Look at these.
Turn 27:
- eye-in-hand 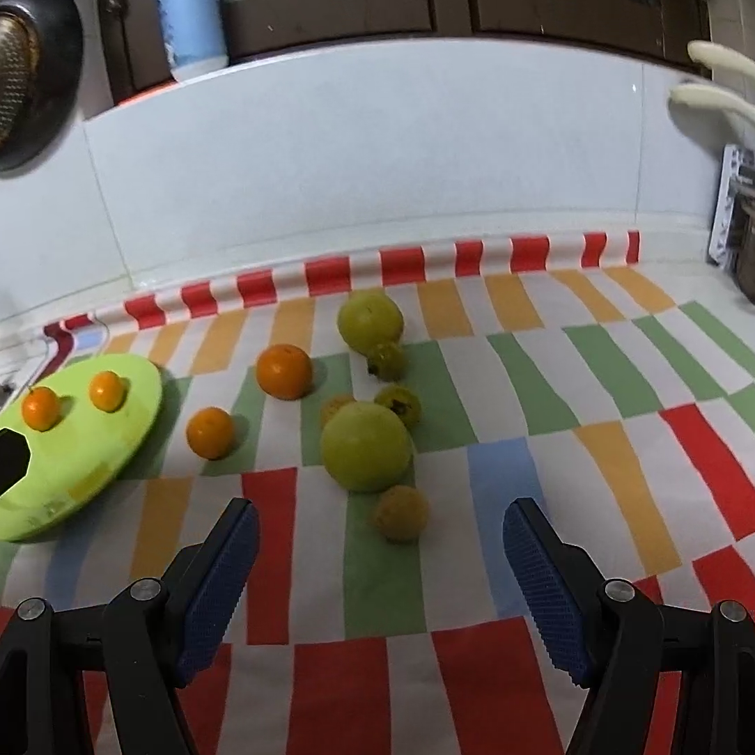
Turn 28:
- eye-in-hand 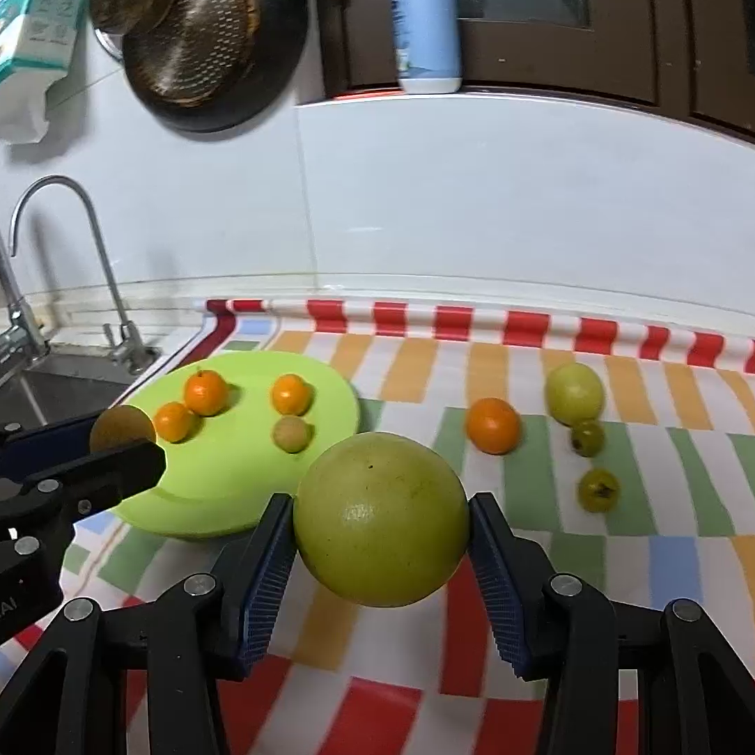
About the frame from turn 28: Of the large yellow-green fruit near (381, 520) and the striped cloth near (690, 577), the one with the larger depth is the striped cloth.
